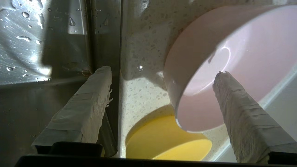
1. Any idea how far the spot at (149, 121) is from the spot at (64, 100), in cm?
Around 23.2 cm.
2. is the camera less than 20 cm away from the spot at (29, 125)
No.
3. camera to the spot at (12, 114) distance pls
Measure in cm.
Close to 28.2 cm.
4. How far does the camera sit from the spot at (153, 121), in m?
Close to 0.192 m.
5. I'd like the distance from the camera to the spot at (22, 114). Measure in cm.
Its depth is about 28.7 cm.
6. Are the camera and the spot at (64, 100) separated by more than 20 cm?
Yes.
